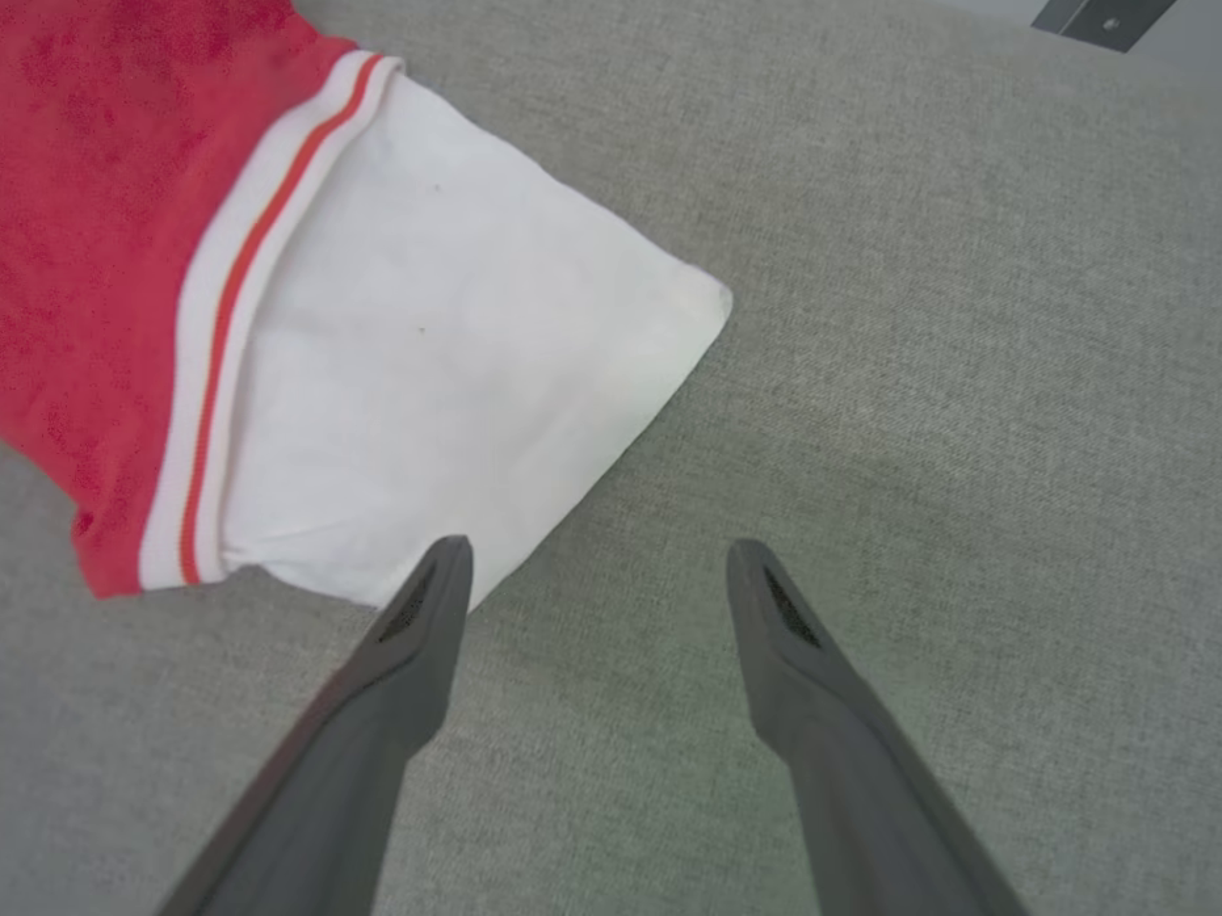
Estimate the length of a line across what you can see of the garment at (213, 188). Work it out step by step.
Actual size: about 13.8 cm
Endpoints: (26, 453), (322, 35)
Size in the image = sqrt((322 - 26)^2 + (453 - 35)^2) = 512 px
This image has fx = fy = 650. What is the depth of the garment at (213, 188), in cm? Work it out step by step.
Distance = focal length * actual size / size in the image = 650 * 13.8 / 512 = 17.5 cm
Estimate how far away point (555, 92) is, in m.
0.191
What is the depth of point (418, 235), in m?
0.173
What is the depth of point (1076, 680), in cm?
15.8
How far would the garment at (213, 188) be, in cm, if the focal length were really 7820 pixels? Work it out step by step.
Distance = focal length * actual size / size in the image = 7820 * 13.8 / 512 = 210.8 cm
